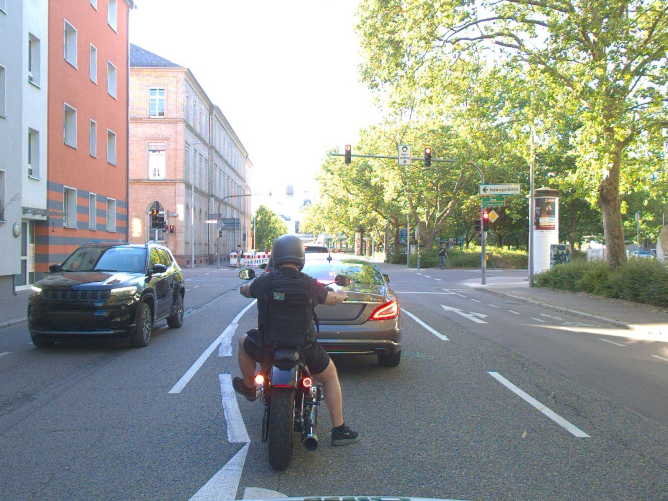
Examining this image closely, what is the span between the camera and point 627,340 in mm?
12175

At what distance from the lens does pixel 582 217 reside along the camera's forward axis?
57546 millimetres

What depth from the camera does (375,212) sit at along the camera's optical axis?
7689cm

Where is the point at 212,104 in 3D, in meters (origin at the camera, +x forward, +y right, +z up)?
(58.83, -10.65, 12.19)

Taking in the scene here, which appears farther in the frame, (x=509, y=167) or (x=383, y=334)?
(x=509, y=167)

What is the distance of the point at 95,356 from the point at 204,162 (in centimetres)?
4896

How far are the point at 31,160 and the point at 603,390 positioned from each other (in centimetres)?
1872

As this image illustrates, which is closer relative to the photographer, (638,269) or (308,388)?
(308,388)

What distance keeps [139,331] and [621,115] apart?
1508 cm

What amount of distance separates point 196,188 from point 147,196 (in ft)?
16.8

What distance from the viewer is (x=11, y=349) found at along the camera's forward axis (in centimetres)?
1059

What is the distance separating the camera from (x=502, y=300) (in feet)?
71.0

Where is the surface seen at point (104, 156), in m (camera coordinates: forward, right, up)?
(27.39, -9.41, 3.67)

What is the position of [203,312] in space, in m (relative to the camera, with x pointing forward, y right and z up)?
(16.34, -3.18, -1.44)

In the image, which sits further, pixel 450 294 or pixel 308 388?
pixel 450 294

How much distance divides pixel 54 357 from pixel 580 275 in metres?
18.1

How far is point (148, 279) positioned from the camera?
11.1 metres

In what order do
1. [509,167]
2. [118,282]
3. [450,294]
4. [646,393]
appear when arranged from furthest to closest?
1. [509,167]
2. [450,294]
3. [118,282]
4. [646,393]

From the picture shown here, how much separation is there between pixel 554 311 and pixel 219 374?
486 inches

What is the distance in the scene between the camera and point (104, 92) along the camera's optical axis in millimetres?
27337

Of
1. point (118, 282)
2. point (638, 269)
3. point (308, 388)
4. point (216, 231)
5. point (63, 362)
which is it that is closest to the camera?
point (308, 388)

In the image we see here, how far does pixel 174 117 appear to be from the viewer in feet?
157

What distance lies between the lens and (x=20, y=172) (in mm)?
19464
